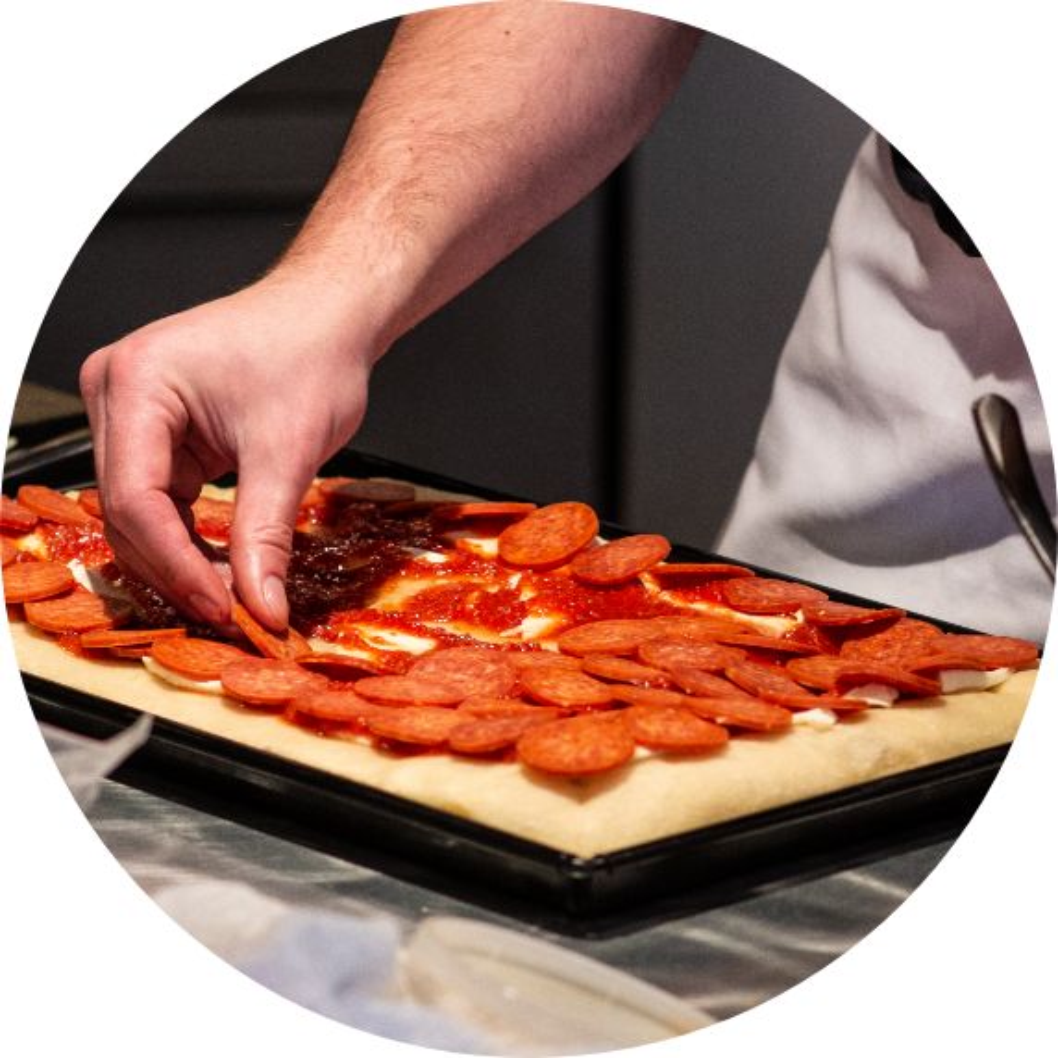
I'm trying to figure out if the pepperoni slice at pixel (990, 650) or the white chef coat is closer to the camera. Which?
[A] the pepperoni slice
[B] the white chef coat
A
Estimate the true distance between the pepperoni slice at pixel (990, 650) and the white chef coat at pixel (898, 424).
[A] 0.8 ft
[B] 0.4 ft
A
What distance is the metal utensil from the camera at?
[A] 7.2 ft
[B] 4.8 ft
B
